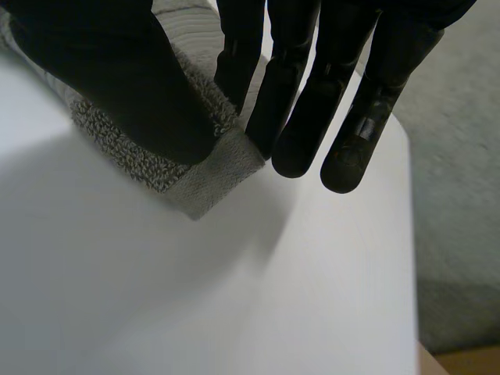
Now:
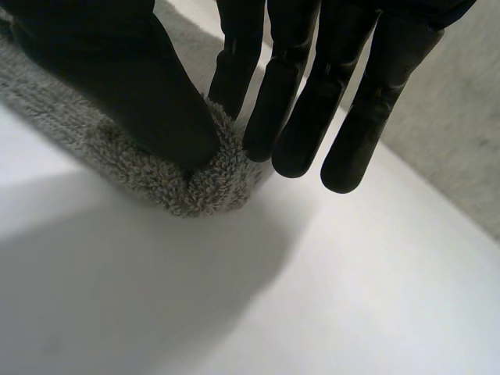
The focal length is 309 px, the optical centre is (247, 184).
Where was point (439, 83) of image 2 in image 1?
out of view
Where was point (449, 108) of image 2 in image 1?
out of view
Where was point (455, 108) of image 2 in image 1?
out of view
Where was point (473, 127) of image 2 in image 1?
out of view
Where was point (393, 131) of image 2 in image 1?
out of view
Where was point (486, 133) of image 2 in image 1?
out of view
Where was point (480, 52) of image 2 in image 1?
out of view
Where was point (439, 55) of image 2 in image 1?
out of view
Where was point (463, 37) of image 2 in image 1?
out of view
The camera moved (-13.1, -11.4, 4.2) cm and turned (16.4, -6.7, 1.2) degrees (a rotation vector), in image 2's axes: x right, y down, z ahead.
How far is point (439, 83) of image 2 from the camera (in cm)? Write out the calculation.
In image 1: out of view, so can't triangulate
Depth ~ 52.4 cm
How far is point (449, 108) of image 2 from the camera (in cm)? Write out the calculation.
In image 1: out of view, so can't triangulate
Depth ~ 52.6 cm
